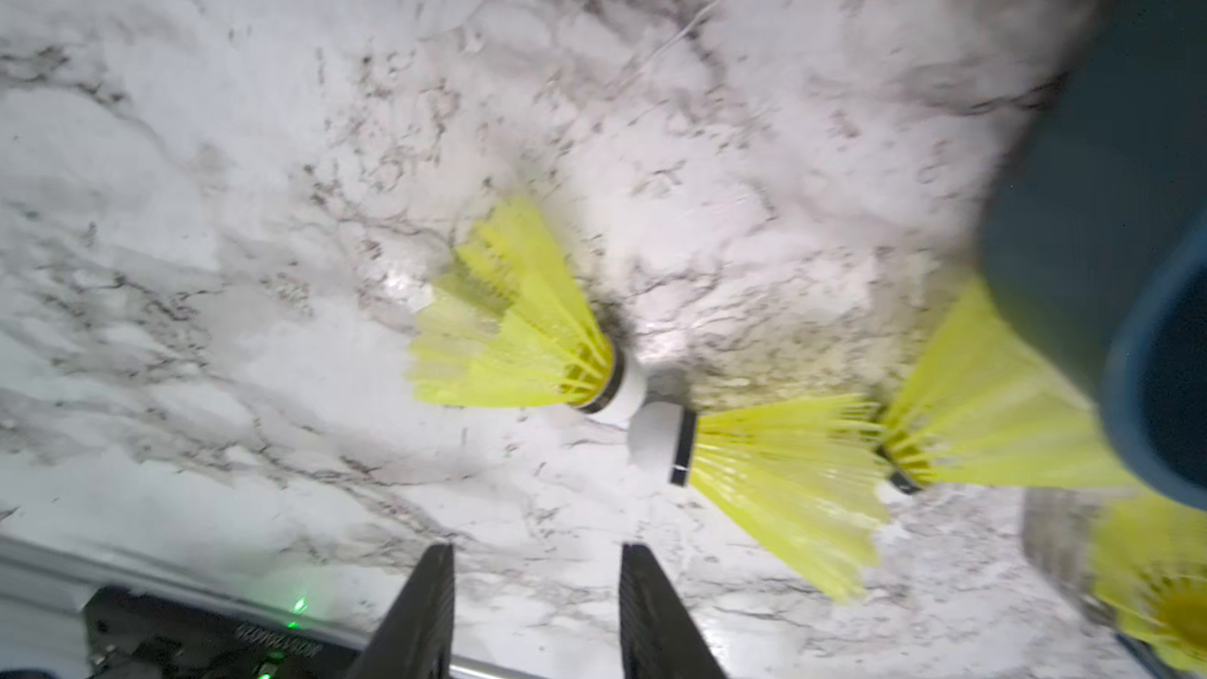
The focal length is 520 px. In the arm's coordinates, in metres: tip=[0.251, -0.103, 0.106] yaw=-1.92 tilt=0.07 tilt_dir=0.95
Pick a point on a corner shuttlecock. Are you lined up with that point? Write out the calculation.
Corner shuttlecock: pixel (509, 346)
Going straight down, the gripper lands at: (541, 347)
Gap right in the image ≈ -0.010 m
Gap up in the image ≈ 0.001 m
Image right, in the arm's axes = (cos(yaw), sin(yaw)) = (cos(-1.92), sin(-1.92)) = (-0.342, -0.940)
Image up, in the arm's axes = (-sin(yaw), cos(yaw)) = (0.940, -0.342)
Move = gap right * image right + gap up * image up = -0.010 * (-0.342, -0.940) + 0.001 * (0.940, -0.342) = (0.004, 0.009) m
New position = tip + move = (0.251, -0.103) + (0.004, 0.009) = (0.255, -0.094) m
Distance to move = sqrt(0.004^2 + 0.009^2) = 0.010 m
Lined up (within 0.02 m)? 0.010 < 0.02, so yes
